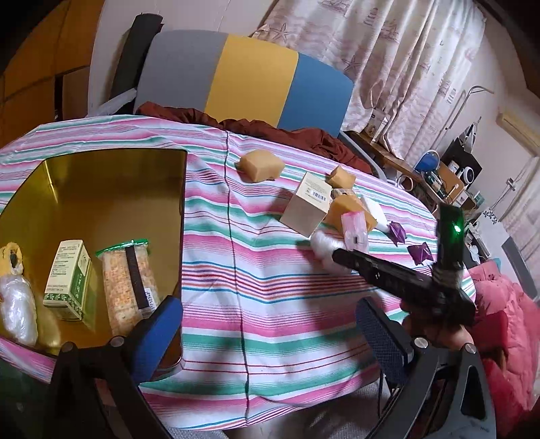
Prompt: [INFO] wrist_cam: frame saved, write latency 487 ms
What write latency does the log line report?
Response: 487 ms

Prompt: How far does pixel (158,100) lie from the point of view of this shot? Tell me briefly.
Response: Pixel (158,100) appears at a camera distance of 73.6 cm.

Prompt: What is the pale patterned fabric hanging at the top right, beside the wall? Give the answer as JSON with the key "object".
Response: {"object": "curtain"}

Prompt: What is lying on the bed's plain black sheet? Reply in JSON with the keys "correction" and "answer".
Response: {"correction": "The sheet is not plain black; it has pink, green and white stripes.", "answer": "Several small boxes and wrapped items"}

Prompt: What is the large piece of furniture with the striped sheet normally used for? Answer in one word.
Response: Sleeping

Prompt: How far back from the lens is the gold tin at (101,189)? Tell me briefly.
Response: The gold tin at (101,189) sits 23.4 cm from the camera.

Prompt: Which one's nearer, pixel (408,247) or the spot at (128,280)? Answer in a sentence.
Response: From the camera's viewpoint, the closer of pixel (408,247) and the spot at (128,280) is the spot at (128,280).

